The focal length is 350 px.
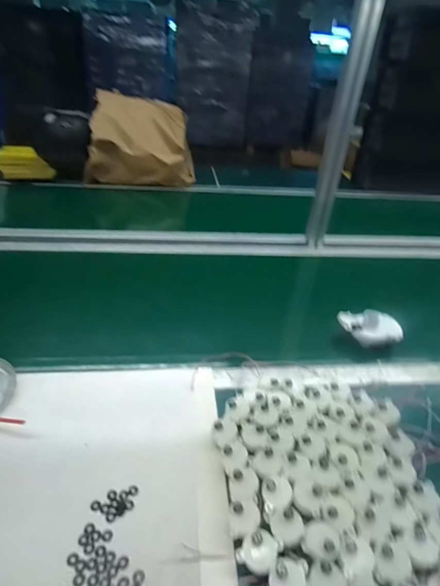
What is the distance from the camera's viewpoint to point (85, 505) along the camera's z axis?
0.37 meters

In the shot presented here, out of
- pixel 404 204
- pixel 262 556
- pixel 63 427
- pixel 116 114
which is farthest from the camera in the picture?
pixel 404 204

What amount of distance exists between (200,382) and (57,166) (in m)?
1.09

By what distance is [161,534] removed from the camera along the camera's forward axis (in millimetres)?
351

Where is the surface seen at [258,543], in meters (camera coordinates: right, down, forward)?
(0.037, 0.236, 0.326)

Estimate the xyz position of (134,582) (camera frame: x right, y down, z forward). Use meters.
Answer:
(-0.078, 0.266, 0.318)

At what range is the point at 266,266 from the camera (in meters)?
0.94

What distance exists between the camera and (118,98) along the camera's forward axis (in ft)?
3.99

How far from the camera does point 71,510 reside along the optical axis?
0.36m

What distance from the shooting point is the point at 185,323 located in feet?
2.86

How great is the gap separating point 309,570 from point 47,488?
281mm

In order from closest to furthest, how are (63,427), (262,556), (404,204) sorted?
(262,556)
(63,427)
(404,204)

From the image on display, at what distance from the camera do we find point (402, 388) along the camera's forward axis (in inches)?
21.08

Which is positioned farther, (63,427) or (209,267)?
(209,267)

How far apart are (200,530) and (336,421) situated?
208mm

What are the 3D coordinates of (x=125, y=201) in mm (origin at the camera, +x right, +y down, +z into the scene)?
(-343, -336, 1261)

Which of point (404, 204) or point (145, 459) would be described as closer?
point (145, 459)

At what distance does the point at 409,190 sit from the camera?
57.61 inches

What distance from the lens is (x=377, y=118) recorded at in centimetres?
128.5

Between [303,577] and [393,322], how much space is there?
42.5 cm

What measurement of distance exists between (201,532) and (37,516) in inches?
6.71

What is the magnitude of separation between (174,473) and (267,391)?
162 millimetres

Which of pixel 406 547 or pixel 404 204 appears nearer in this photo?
pixel 406 547
